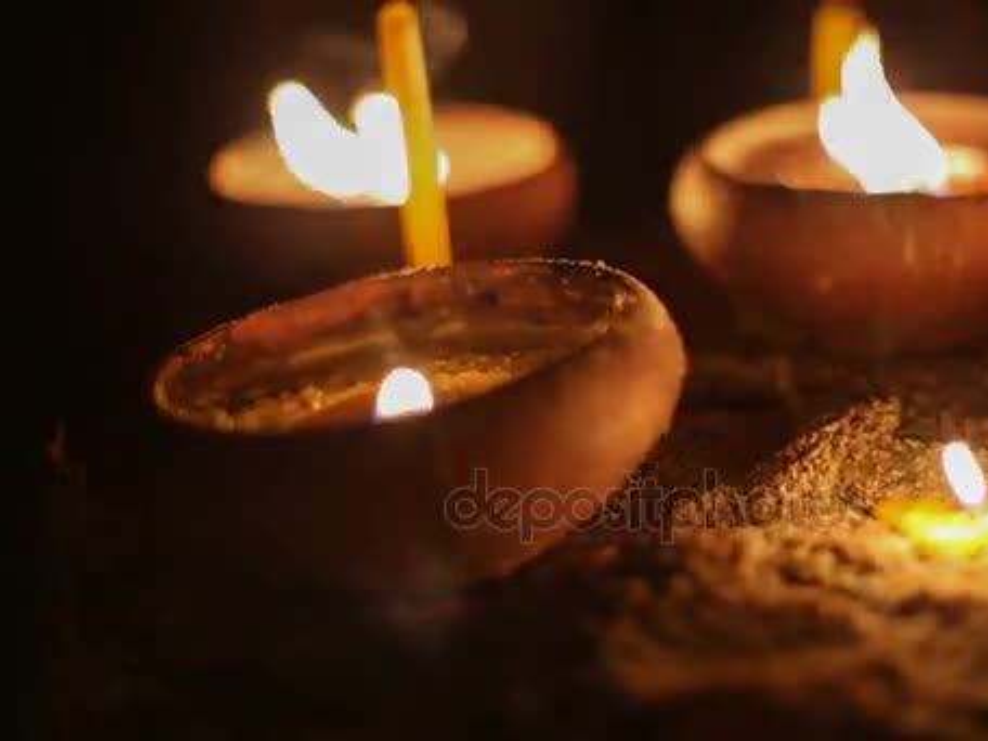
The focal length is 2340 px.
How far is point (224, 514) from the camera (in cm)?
41.7
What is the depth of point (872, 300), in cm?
50.7
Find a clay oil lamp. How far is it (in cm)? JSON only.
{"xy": [414, 425], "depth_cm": 41.4}
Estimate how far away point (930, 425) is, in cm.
48.8
